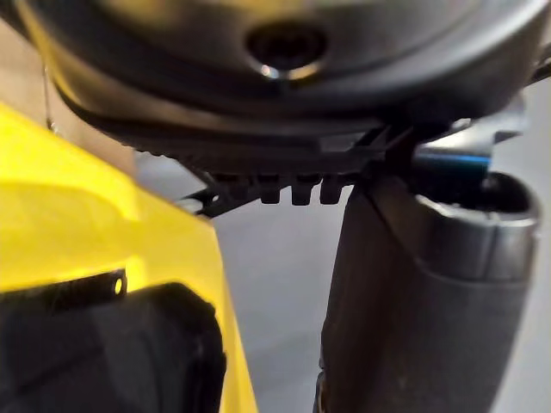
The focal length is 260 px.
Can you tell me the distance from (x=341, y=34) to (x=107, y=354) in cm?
12.6

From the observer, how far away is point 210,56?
44 mm

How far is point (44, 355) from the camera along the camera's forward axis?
0.263 feet

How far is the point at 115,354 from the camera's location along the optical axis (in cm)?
10.1

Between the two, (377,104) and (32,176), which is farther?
(32,176)

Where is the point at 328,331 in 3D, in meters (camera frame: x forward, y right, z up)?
(0.089, 0.013, -0.038)

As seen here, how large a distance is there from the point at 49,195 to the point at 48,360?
0.102 metres

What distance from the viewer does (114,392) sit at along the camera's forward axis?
0.097m

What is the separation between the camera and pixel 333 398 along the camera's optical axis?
0.086 m

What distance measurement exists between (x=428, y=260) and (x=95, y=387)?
119mm

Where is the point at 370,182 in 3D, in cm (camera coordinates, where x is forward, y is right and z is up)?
(6.6, 2.1, 1.0)

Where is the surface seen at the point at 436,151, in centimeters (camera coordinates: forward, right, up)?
(5.3, 3.0, 1.4)

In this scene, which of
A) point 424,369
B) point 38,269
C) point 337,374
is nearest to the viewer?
point 424,369

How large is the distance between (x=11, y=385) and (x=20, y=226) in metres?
0.086

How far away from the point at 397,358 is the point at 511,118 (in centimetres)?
6.3

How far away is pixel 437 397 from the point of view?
6.2 cm

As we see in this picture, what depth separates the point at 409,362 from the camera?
6.1 centimetres

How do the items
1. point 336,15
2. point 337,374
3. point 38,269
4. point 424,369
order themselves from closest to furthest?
1. point 336,15
2. point 424,369
3. point 337,374
4. point 38,269

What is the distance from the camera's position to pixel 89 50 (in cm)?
4.3

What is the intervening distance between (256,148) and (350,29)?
0.096 ft

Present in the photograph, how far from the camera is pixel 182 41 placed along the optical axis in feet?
0.141

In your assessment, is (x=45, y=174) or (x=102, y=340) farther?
(x=45, y=174)

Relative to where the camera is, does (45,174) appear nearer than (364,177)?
No
